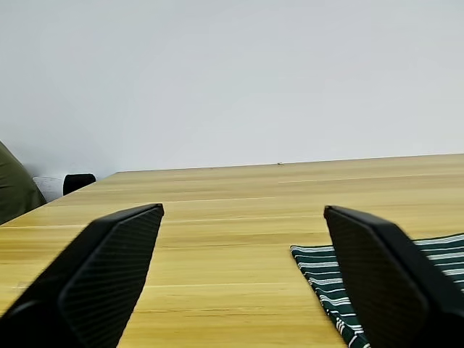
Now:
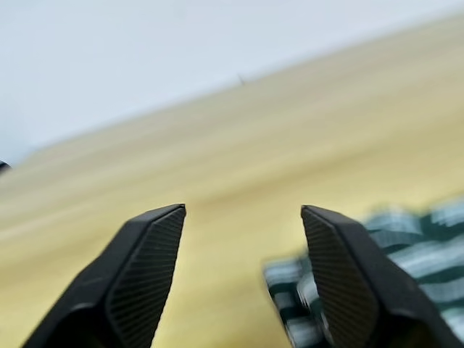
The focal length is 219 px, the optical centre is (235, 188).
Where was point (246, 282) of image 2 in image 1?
[246, 272]
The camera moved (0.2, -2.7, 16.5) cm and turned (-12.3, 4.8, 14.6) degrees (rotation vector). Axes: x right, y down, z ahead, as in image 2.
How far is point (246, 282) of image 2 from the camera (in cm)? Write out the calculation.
In image 1: (246, 272)
Lens distortion: small
With the camera's turn undone = (246, 272) rotated by (12.3, -4.8, -14.6) degrees = (242, 219)
Shift in y = 219 − 282 = -63 px
Pixels from centre = 219 − 188 = 31 px
Depth = (focal length × move down − pixels from centre × move ahead) ÷ shift = (219 × (-2.7) − 31 × 16.5) ÷ (-63) = (-591.3 − 511.5) ÷ (-63) = -1102.8 ÷ (-63) = 17.5 cm
